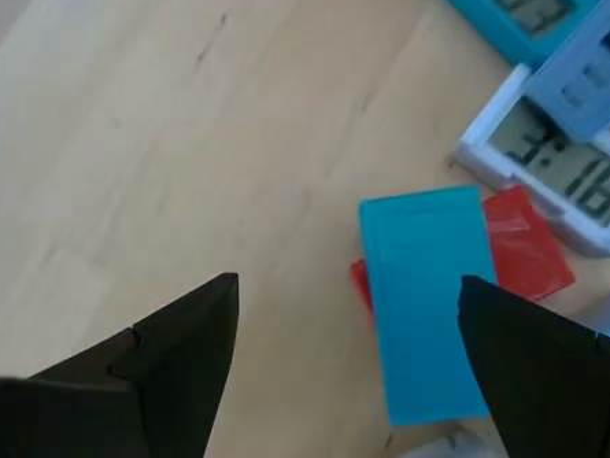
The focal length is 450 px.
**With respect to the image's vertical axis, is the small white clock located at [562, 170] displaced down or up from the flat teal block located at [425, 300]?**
up

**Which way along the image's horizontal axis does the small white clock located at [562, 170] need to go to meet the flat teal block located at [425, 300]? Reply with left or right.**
left

